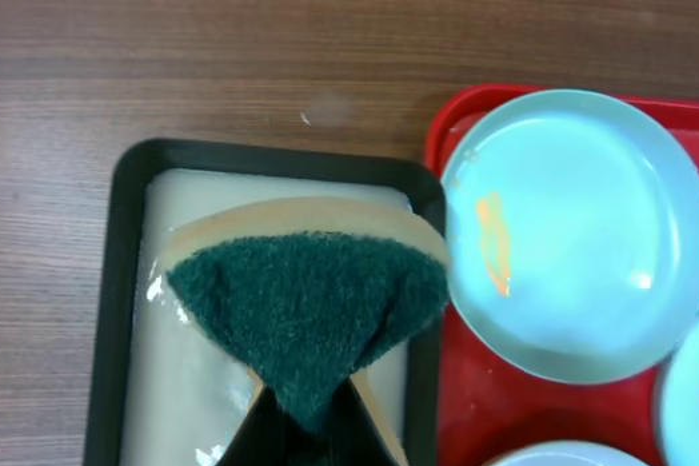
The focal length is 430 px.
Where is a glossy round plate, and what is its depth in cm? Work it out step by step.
Position in the image: (582, 231)
Endpoints: (571, 90), (591, 382)
Span in the image = √((591 - 571)² + (382 - 90)²) = 293 px
Real span ≈ 18.9 cm
Depth = focal length · real span / span in the image = 430 · 18.9 / 293 = 27.7 cm
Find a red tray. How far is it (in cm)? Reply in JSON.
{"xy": [507, 409], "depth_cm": 27.7}
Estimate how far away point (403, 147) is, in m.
0.29
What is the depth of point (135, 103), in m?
0.28
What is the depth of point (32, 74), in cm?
28.0
